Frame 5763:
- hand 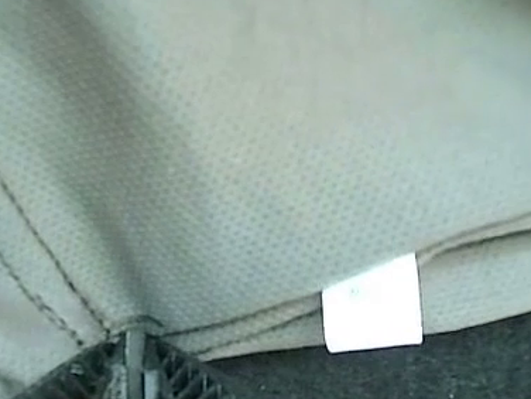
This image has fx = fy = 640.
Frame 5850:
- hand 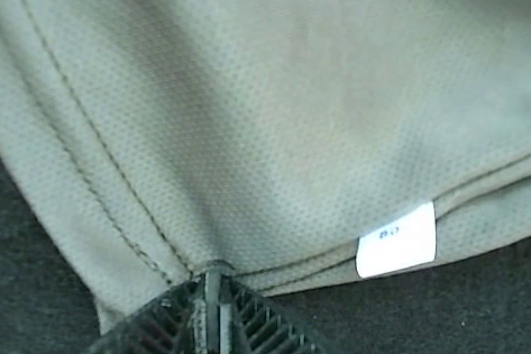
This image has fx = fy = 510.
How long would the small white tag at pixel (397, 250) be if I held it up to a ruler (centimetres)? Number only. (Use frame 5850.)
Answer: 2.5
